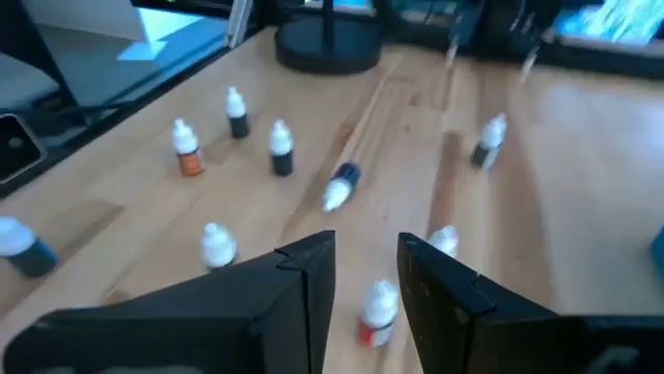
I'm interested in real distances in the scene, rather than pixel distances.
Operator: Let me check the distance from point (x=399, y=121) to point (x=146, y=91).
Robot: Around 30.0 cm, point to point.
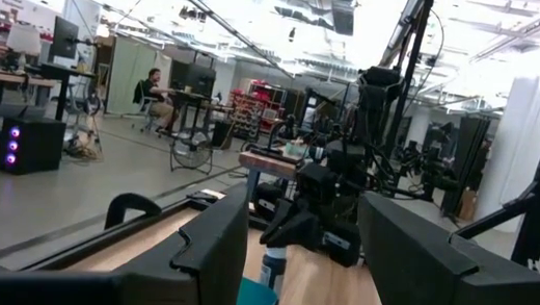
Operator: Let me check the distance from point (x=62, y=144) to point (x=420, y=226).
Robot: Around 396.7 cm, point to point.
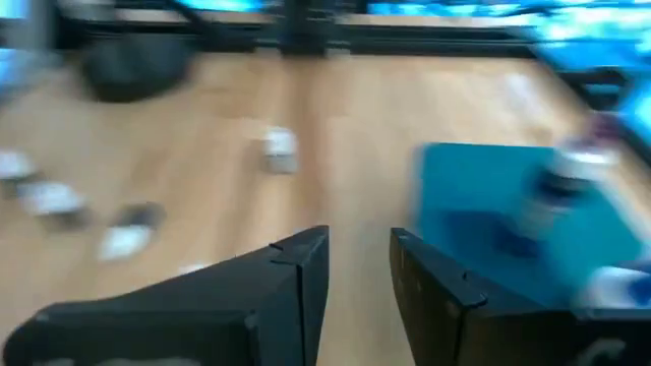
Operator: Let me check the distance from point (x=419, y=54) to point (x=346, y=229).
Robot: Around 37.1 cm, point to point.
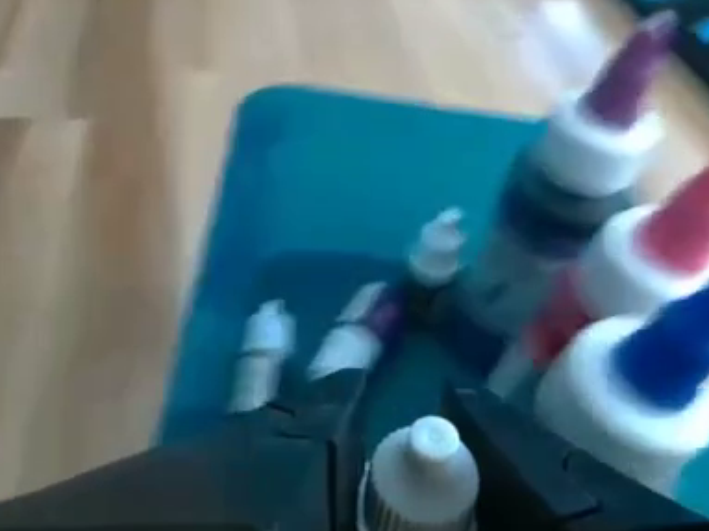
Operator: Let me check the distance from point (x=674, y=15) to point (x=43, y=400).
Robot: Around 47.2 cm, point to point.
